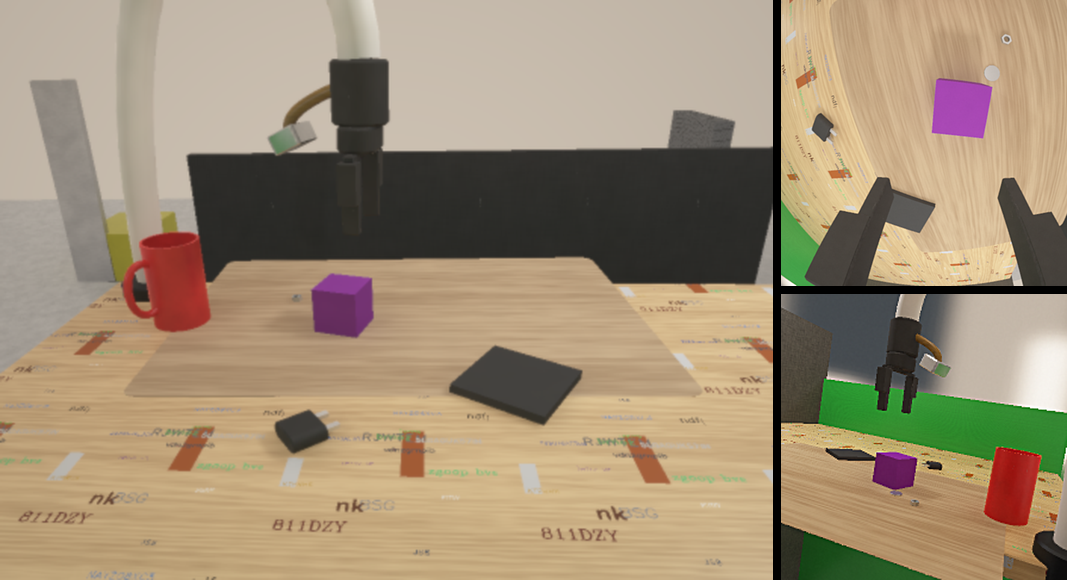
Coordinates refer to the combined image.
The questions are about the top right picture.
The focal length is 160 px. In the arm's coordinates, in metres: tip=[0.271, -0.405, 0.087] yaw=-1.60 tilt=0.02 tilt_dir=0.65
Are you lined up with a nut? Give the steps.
Nut: pixel (1008, 37)
Where the gripper would land: (947, 123)
Offset right in the picture ≈ 0.082 m
Offset up in the picture ≈ 0.128 m
Picture right, in the arm's axes = (cos(yaw), sin(yaw)) = (cos(-1.60), sin(-1.60)) = (-0.029, -1.000)
Picture up, in the arm's axes = (-sin(yaw), cos(yaw)) = (1.000, -0.029)
Move = offset right * picture right + offset up * picture up = 0.082 * (-0.029, -1.000) + 0.128 * (1.000, -0.029) = (0.126, -0.086) m
Goal = tip + move = (0.271, -0.405) + (0.126, -0.086) = (0.397, -0.491) m
Distance to move = sqrt(0.126^2 + (-0.086)^2) = 0.153 m
Lined up (within 0.02 m)? 0.153 >= 0.02, so no
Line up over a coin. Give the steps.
Coin: pixel (991, 72)
Where the gripper would land: (947, 123)
Offset right in the picture ≈ 0.060 m
Offset up in the picture ≈ 0.076 m
Picture right, in the arm's axes = (cos(yaw), sin(yaw)) = (cos(-1.60), sin(-1.60)) = (-0.029, -1.000)
Picture up, in the arm's axes = (-sin(yaw), cos(yaw)) = (1.000, -0.029)
Move = offset right * picture right + offset up * picture up = 0.060 * (-0.029, -1.000) + 0.076 * (1.000, -0.029) = (0.074, -0.062) m
Goal = tip + move = (0.271, -0.405) + (0.074, -0.062) = (0.345, -0.467) m
Distance to move = sqrt(0.074^2 + (-0.062)^2) = 0.097 m
Already lined up (within 0.02 m)? 0.097 >= 0.02, so no
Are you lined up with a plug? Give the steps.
Plug: pixel (823, 128)
Where the gripper would land: (947, 123)
Offset right in the picture ≈ -0.210 m
Offset up in the picture ≈ 0.001 m
Picture right, in the arm's axes = (cos(yaw), sin(yaw)) = (cos(-1.60), sin(-1.60)) = (-0.029, -1.000)
Picture up, in the arm's axes = (-sin(yaw), cos(yaw)) = (1.000, -0.029)
Move = offset right * picture right + offset up * picture up = -0.210 * (-0.029, -1.000) + 0.001 * (1.000, -0.029) = (0.007, 0.210) m
Goal = tip + move = (0.271, -0.405) + (0.007, 0.210) = (0.278, -0.195) m
Distance to move = sqrt(0.007^2 + 0.210^2) = 0.210 m
Lined up (within 0.02 m)? 0.210 >= 0.02, so no
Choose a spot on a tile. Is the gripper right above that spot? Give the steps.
Tile: pixel (909, 211)
Where the gripper would land: (947, 123)
Offset right in the picture ≈ -0.074 m
Offset up in the picture ≈ -0.179 m
Picture right, in the arm's axes = (cos(yaw), sin(yaw)) = (cos(-1.60), sin(-1.60)) = (-0.029, -1.000)
Picture up, in the arm's axes = (-sin(yaw), cos(yaw)) = (1.000, -0.029)
Move = offset right * picture right + offset up * picture up = -0.074 * (-0.029, -1.000) + (-0.179) * (1.000, -0.029) = (-0.177, 0.079) m
Goal = tip + move = (0.271, -0.405) + (-0.177, 0.079) = (0.094, -0.326) m
Distance to move = sqrt((-0.177)^2 + 0.079^2) = 0.194 m
Lined up (within 0.02 m)? 0.194 >= 0.02, so no
